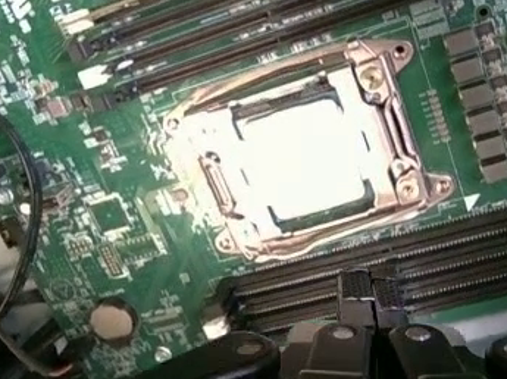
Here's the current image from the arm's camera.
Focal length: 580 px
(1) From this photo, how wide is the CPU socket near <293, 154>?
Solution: 9.6 centimetres
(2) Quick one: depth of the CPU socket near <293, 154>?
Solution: 22.4 centimetres
